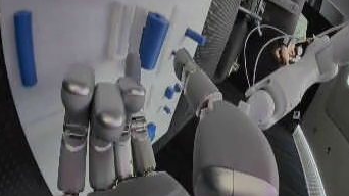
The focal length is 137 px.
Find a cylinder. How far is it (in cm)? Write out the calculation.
Position in the image: (152, 38)
Endpoints: (141, 38), (163, 45)
Span in the image = sqrt((163 - 141)^2 + (45 - 38)^2) = 23 px
Actual span: about 2.8 cm
Distance from the camera = focal length * actual span / span in the image = 137 * 2.8 / 23 = 16.7 cm
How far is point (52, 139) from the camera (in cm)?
14.2
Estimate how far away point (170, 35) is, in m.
0.23
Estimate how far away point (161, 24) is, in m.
0.16
